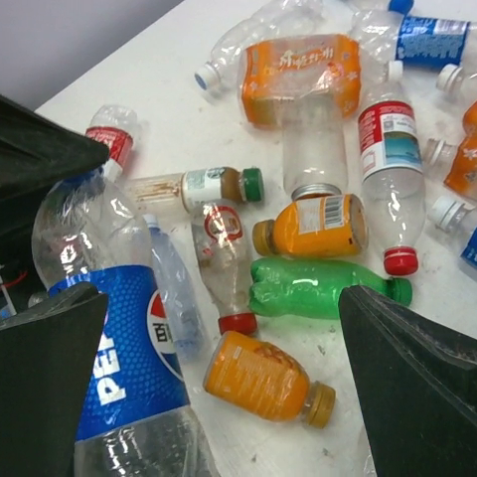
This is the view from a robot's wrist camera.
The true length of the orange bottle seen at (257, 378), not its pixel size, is 12 cm.
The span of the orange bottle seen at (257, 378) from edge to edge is 6 cm.
